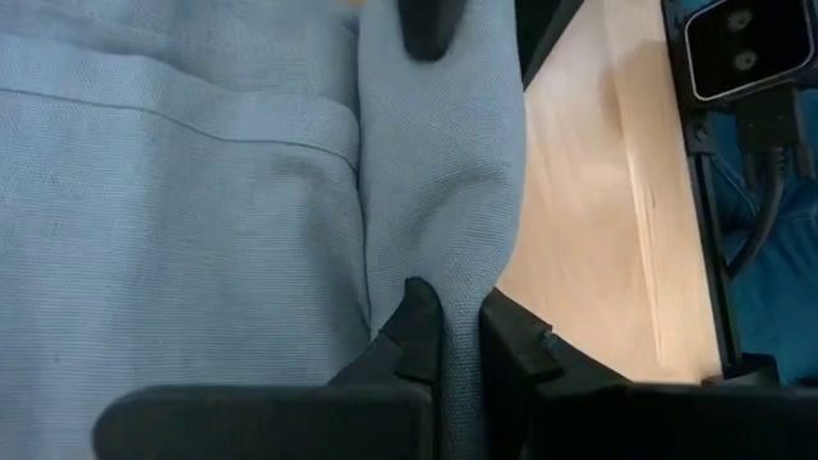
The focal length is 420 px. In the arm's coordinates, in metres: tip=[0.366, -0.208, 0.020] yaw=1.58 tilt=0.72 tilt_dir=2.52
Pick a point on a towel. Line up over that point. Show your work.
Towel: pixel (450, 274)
Spot straight below the gripper: (422, 308)
Gap right in the image ≈ -0.011 m (as if seen from straight overhead; perspective puts the point's pixel right of the landing spot)
Gap up in the image ≈ 0.006 m
Image right, in the arm's axes = (cos(yaw), sin(yaw)) = (cos(1.58), sin(1.58)) = (-0.009, 1.000)
Image up, in the arm's axes = (-sin(yaw), cos(yaw)) = (-1.000, -0.009)
Move = gap right · image right + gap up · image up = -0.011 · (-0.009, 1.000) + 0.006 · (-1.000, -0.009) = (-0.006, -0.011) m
Target = tip + move = (0.366, -0.208) + (-0.006, -0.011) = (0.360, -0.219) m
Distance to move = √((-0.006)² + (-0.011)²) = 0.013 m
Lined up before moving (within 0.02 m)? 0.013 < 0.02, so yes
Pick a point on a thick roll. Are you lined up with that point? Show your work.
Thick roll: pixel (441, 168)
Spot straight below the gripper: (422, 308)
Gap right in the image ≈ -0.008 m (as if seen from straight overhead; perspective puts the point's pixel right of the landing spot)
Gap up in the image ≈ 0.034 m
Image right, in the arm's axes = (cos(yaw), sin(yaw)) = (cos(1.58), sin(1.58)) = (-0.009, 1.000)
Image up, in the arm's axes = (-sin(yaw), cos(yaw)) = (-1.000, -0.009)
Move = gap right · image right + gap up · image up = -0.008 · (-0.009, 1.000) + 0.034 · (-1.000, -0.009) = (-0.034, -0.008) m
Target = tip + move = (0.366, -0.208) + (-0.034, -0.008) = (0.332, -0.216) m
Distance to move = √((-0.034)² + (-0.008)²) = 0.035 m
Lined up (within 0.02 m)? 0.035 ≥ 0.02, so no
